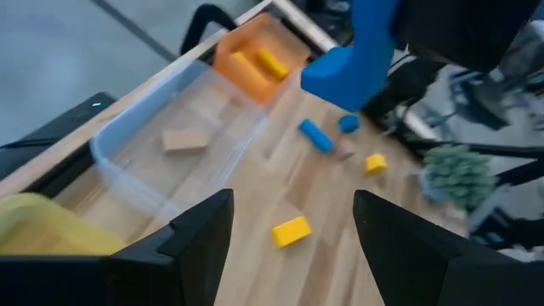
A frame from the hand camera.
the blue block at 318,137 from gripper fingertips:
44.0cm
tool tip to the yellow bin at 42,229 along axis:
13.1cm
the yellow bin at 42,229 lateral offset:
left by 23.9cm
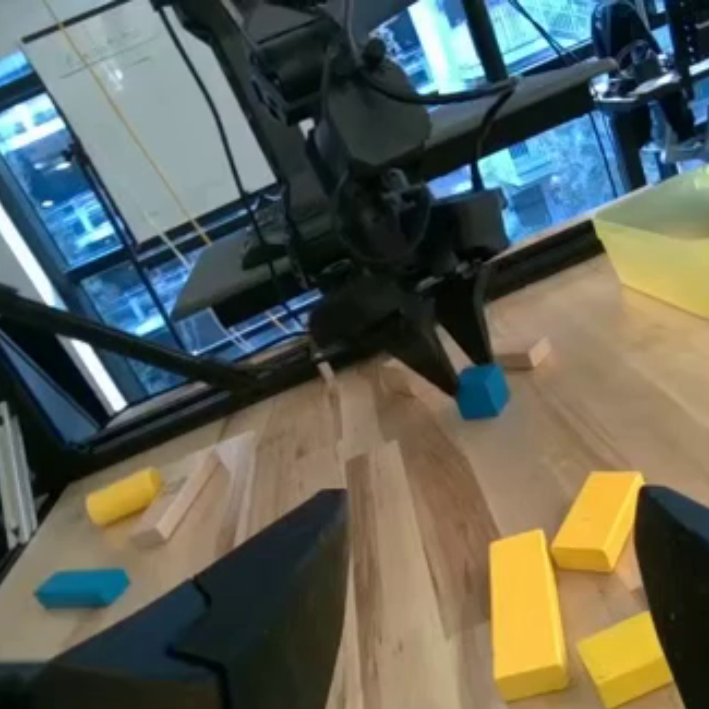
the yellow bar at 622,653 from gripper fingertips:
19.0cm
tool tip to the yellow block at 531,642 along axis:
14.7cm
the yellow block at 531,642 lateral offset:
right by 3.0cm
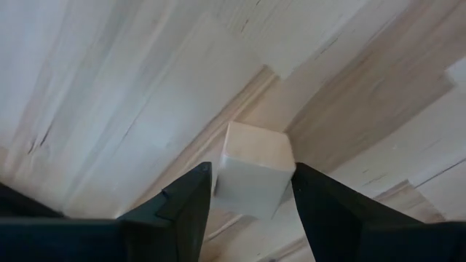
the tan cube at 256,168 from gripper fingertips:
1.7cm
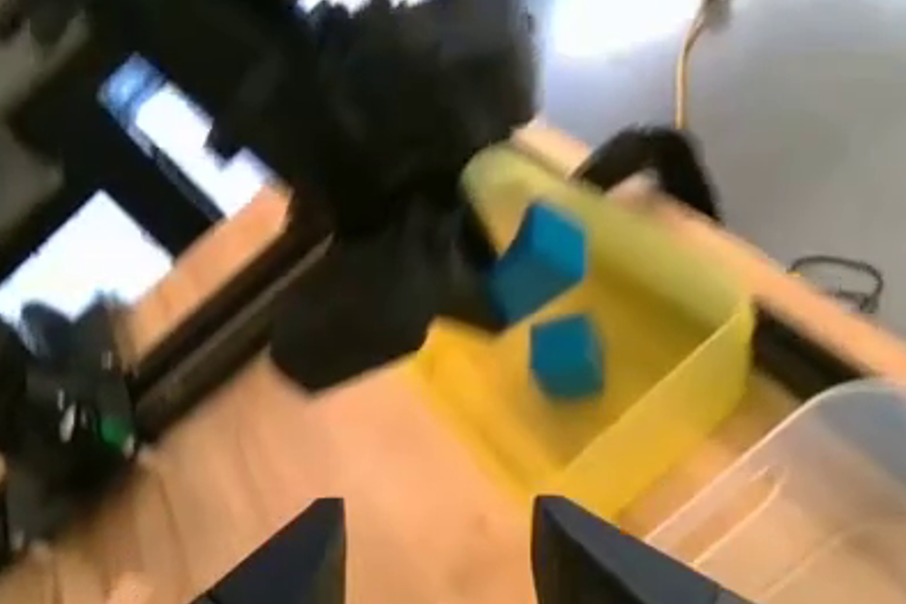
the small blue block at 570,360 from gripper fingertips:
26.2cm
